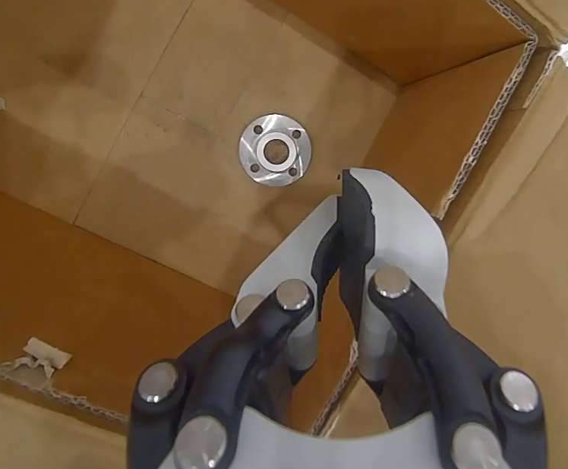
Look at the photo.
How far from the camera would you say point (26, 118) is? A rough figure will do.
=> approx. 28 cm
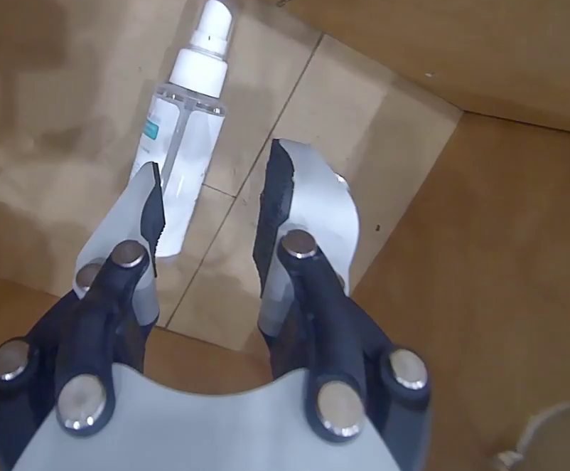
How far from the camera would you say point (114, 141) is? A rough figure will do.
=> approx. 18 cm
